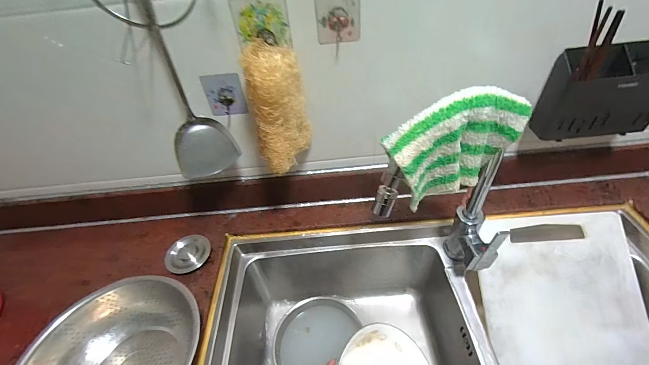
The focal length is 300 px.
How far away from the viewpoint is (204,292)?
0.543m

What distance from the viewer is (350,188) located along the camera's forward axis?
25.38 inches

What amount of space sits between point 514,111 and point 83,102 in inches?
52.75

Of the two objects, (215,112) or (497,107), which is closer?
(497,107)

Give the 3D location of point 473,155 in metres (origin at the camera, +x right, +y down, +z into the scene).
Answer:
(0.177, -0.032, 0.361)

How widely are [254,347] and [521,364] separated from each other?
50.3cm

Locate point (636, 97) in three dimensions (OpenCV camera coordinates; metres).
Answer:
(0.508, -0.139, 0.493)

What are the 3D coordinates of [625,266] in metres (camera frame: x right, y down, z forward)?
(0.559, 0.157, 0.561)

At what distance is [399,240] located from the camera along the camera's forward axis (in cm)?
63.3

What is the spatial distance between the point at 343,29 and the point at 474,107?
22.6cm

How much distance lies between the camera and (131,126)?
1197mm

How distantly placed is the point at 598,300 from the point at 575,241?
0.106 meters

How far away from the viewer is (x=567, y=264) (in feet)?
1.865

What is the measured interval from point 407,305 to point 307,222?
1.040 feet

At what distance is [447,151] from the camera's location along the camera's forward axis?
1.100ft

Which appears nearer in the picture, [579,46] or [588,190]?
[579,46]

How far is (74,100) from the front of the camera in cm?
105.3

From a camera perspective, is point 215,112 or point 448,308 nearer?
point 215,112

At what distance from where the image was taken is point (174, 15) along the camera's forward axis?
404 mm

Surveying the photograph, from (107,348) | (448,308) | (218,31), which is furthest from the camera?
(448,308)

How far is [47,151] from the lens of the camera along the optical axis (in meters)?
1.002

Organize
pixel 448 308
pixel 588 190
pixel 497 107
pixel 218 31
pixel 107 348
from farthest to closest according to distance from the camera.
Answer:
1. pixel 588 190
2. pixel 448 308
3. pixel 107 348
4. pixel 218 31
5. pixel 497 107

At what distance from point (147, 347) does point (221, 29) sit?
505 millimetres
